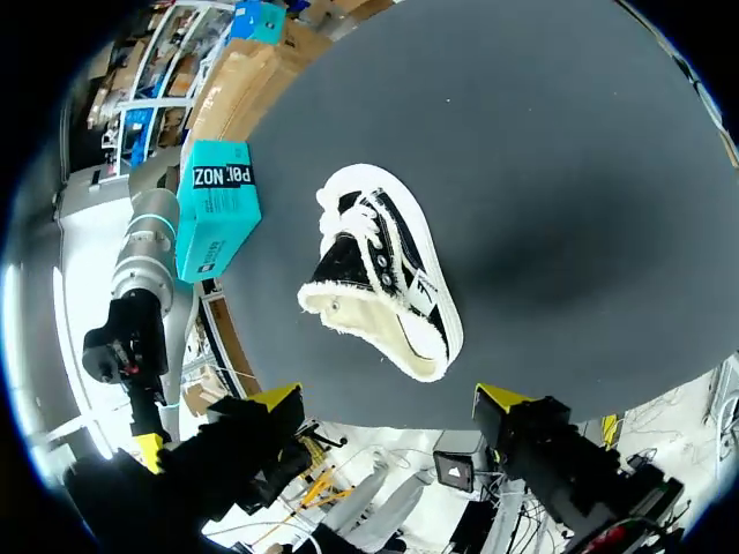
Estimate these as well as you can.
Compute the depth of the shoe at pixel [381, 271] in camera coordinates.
20.3 cm
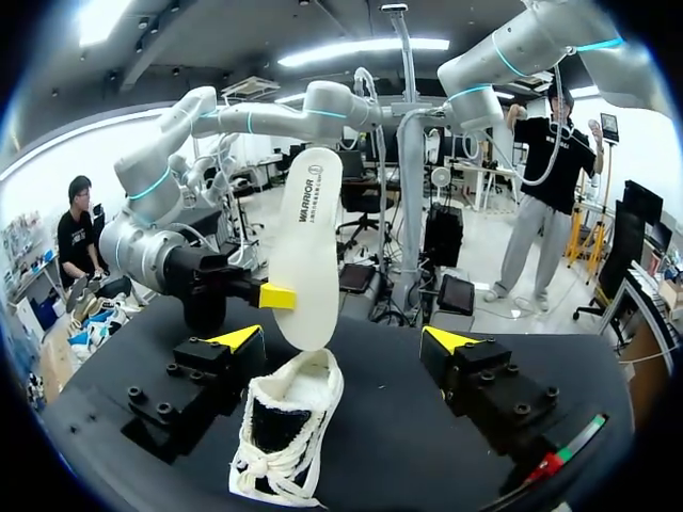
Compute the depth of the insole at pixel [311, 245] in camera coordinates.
24.9 cm
